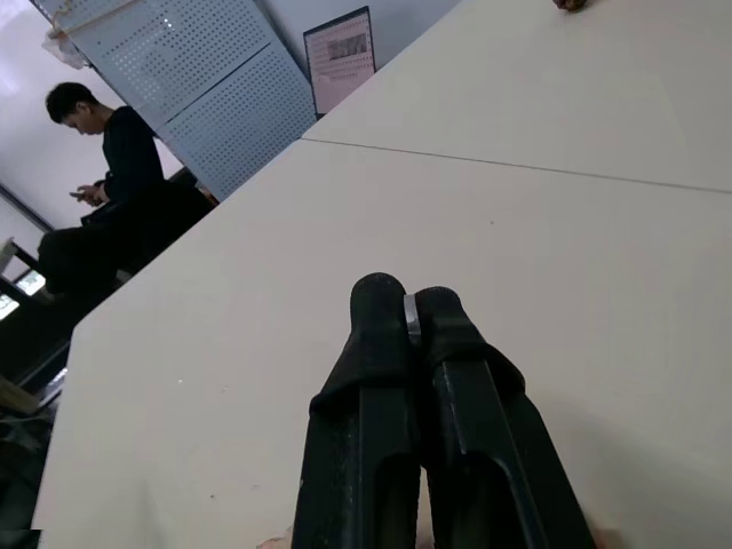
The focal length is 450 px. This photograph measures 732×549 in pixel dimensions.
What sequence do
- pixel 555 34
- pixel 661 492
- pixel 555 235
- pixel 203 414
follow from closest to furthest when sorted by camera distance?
pixel 661 492 < pixel 555 235 < pixel 203 414 < pixel 555 34

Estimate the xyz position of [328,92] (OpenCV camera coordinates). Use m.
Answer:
(-0.080, -0.450, 1.105)

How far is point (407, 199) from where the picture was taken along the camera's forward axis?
347 mm

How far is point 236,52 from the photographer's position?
54.34 inches

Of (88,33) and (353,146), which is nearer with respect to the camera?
(353,146)

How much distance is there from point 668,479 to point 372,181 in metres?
0.322

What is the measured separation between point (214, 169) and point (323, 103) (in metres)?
0.499

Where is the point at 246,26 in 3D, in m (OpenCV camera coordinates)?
(-0.354, -0.764, 1.373)

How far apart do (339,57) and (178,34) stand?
596 millimetres

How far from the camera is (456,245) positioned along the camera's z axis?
271 mm

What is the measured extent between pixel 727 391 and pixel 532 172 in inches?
6.89

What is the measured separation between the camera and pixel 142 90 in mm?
1306

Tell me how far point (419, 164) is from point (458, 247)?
0.138 m

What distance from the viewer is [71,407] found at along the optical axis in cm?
41.0

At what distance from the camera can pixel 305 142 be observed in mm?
633

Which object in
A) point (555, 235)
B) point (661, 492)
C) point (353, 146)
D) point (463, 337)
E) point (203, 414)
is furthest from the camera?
point (353, 146)

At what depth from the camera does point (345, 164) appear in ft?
1.576

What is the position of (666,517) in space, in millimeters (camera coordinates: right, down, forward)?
(88, 70, 128)

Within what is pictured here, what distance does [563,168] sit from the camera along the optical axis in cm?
27.0

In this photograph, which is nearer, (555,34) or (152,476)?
(152,476)

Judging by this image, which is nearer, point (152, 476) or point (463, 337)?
point (463, 337)

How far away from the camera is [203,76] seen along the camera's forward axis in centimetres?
136.0

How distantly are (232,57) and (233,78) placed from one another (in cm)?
5.9
